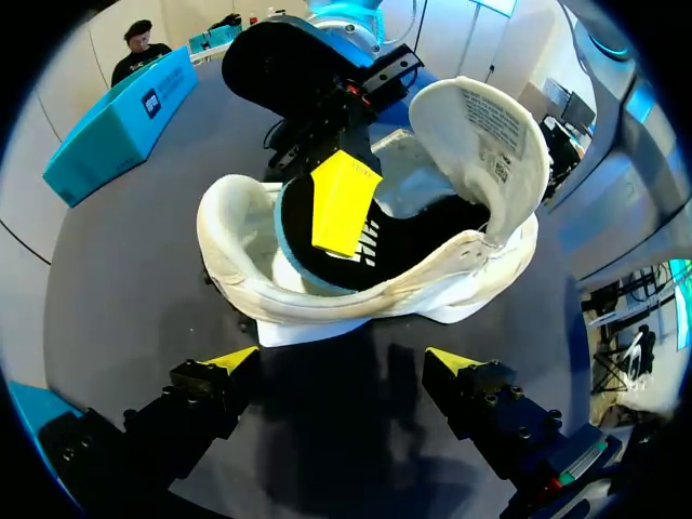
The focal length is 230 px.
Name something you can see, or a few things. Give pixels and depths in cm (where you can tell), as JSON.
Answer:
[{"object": "insole", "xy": [416, 230]}, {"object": "shoe", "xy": [434, 280], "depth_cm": 9.9}]

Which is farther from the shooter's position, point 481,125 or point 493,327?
point 493,327

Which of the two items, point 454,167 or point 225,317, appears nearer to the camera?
point 454,167

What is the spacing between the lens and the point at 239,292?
93 millimetres

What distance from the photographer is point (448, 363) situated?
8.9 cm

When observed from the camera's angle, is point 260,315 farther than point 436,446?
No

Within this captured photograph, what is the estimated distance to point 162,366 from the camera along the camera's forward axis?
0.149 m

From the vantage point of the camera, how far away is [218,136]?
266 millimetres

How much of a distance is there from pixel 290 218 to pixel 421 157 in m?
0.087

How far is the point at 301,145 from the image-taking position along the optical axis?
0.456ft

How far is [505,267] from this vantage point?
0.140 metres

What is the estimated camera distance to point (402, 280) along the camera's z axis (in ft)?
0.315

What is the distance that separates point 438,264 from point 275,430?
0.171 meters

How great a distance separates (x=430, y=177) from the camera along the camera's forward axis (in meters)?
0.132

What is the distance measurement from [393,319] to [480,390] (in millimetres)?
122

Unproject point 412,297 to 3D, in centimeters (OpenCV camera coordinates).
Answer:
(3.3, 1.6, 10.6)

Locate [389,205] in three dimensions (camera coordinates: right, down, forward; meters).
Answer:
(0.033, -0.042, 0.157)

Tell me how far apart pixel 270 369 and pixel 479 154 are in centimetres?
19.7
